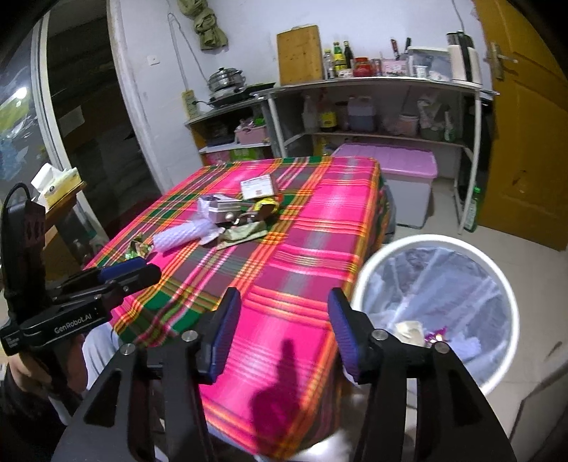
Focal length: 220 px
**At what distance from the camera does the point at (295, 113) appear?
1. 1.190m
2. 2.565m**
1

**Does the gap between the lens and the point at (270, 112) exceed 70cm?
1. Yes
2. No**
1

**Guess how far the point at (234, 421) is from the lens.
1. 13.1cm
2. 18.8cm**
1

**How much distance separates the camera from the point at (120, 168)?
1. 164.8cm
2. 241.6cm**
2

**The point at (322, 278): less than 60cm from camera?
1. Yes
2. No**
1

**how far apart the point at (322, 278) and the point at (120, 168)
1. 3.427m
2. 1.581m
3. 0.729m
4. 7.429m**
1

